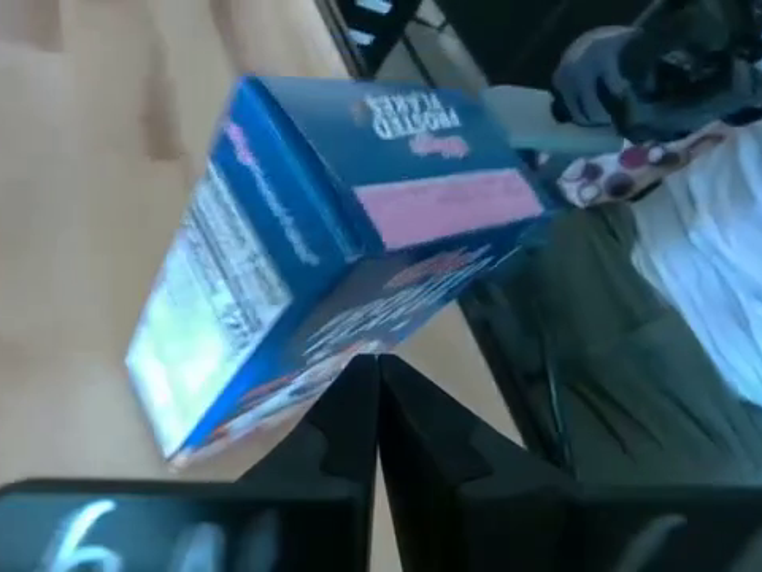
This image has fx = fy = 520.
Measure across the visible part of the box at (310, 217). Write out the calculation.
Actual span ~ 12.3 cm
Opposite edges: (130, 344), (475, 102)
Span in pixels = sqrt((475 - 130)**2 + (344 - 102)**2) = 421 px
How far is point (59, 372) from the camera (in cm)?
16.6
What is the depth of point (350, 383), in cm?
8.8
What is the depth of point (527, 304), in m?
0.275
